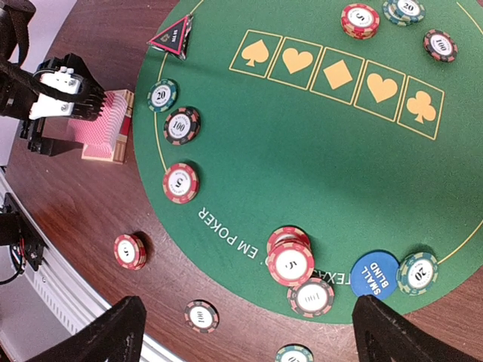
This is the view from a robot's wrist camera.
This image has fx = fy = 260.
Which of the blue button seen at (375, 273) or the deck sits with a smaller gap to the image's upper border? The deck
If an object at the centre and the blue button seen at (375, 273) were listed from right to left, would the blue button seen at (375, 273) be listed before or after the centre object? Before
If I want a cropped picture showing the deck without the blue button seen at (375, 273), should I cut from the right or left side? Right
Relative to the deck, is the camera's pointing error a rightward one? Yes
